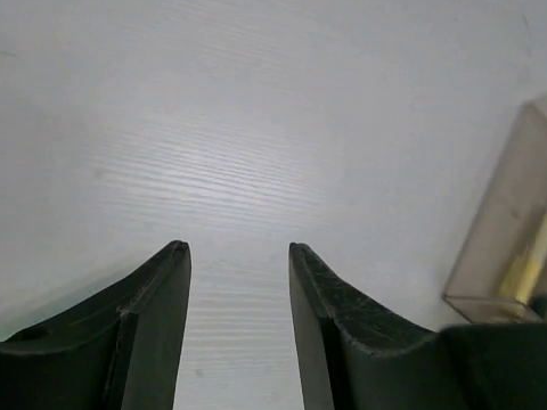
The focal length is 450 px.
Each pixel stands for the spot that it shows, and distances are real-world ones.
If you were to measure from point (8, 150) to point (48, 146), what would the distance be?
0.020 meters

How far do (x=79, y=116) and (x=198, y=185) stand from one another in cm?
8.1

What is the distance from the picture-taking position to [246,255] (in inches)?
11.26

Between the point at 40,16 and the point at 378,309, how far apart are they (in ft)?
0.862

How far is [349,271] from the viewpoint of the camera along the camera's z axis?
319 millimetres

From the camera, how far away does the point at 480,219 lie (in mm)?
383

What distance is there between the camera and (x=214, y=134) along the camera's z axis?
29.0 cm

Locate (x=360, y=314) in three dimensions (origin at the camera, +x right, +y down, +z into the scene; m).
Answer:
(0.016, 0.021, 0.085)

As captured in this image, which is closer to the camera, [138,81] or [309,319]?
[309,319]

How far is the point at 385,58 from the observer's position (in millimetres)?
368

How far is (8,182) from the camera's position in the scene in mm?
232

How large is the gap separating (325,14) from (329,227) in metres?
0.168

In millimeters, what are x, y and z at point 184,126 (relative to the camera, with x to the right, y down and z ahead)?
(-57, -50, 281)

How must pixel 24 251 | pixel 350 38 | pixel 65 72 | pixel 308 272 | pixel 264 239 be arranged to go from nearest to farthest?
pixel 308 272 < pixel 24 251 < pixel 65 72 < pixel 264 239 < pixel 350 38

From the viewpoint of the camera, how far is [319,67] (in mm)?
336

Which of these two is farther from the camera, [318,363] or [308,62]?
[308,62]

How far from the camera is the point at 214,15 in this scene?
30.5cm

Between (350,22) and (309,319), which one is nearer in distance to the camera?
(309,319)

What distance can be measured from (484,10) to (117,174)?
0.387 m

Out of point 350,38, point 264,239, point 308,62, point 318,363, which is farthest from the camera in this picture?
point 350,38

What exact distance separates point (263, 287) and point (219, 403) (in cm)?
7.4

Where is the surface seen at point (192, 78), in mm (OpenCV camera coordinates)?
(-53, -83, 289)

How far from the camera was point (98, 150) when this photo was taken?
0.256 metres
